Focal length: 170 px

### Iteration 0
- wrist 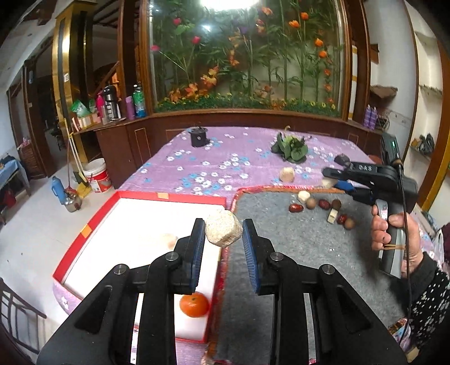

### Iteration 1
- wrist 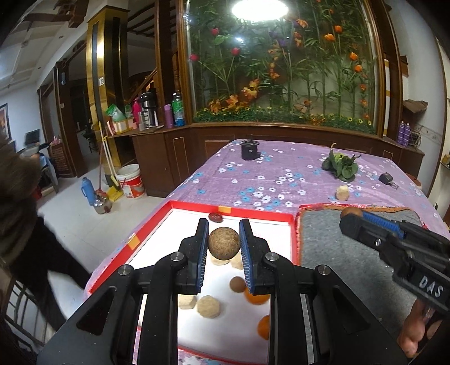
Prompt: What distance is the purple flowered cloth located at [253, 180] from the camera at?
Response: About 492 mm.

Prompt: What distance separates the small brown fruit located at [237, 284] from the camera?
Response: About 193 mm.

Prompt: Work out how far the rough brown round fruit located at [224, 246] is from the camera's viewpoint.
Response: About 103 mm.

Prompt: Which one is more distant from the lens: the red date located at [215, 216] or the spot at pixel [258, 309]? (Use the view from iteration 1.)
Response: The red date located at [215, 216].

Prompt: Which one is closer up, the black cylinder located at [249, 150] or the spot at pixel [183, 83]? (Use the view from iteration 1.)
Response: The black cylinder located at [249, 150].

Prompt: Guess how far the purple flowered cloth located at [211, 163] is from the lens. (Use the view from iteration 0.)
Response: About 524 mm.

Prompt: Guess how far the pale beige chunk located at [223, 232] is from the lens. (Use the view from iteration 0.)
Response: About 101 mm.

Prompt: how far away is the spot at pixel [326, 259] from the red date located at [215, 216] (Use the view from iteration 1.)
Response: About 222 mm.

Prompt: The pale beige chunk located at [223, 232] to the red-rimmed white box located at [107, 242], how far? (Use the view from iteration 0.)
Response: About 282 mm.

